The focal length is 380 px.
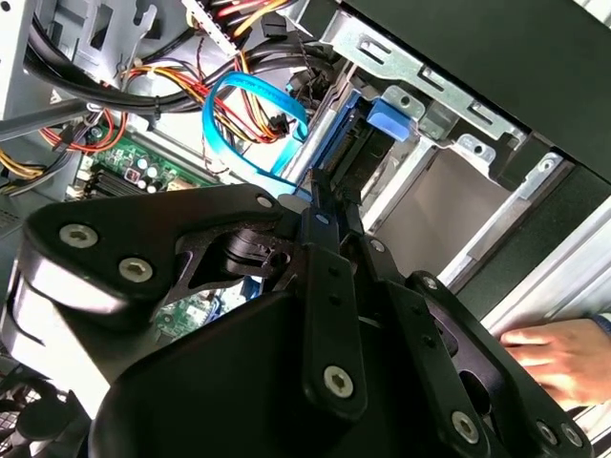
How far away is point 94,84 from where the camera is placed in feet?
0.741

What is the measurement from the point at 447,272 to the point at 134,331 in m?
0.136

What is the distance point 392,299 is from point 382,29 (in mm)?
90

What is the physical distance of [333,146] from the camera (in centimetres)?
16.4

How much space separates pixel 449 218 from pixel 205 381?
19.6 cm

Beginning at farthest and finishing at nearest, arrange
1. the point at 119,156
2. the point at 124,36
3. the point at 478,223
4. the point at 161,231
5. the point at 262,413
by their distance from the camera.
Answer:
the point at 119,156 > the point at 124,36 > the point at 478,223 > the point at 161,231 > the point at 262,413

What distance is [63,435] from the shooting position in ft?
1.031

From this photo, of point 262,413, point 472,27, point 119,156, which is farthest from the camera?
point 119,156

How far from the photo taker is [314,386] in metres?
0.060

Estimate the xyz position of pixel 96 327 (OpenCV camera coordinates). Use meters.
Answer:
(-0.038, 0.018, 0.069)

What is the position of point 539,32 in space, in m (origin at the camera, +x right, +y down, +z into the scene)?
(0.076, -0.063, 0.120)

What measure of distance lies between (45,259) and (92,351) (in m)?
0.018

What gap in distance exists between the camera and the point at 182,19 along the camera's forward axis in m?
0.278

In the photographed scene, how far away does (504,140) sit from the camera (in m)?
0.147

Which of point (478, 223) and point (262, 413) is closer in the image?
point (262, 413)

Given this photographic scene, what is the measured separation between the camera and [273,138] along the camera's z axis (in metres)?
0.273

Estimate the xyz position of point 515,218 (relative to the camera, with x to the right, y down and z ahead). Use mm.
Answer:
(86, -3, 153)

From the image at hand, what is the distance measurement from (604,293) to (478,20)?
1.204 ft

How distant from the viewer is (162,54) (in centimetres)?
28.8

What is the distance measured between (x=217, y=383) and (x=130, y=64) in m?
0.238

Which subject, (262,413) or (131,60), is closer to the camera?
(262,413)

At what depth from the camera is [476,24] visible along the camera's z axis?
0.120 metres
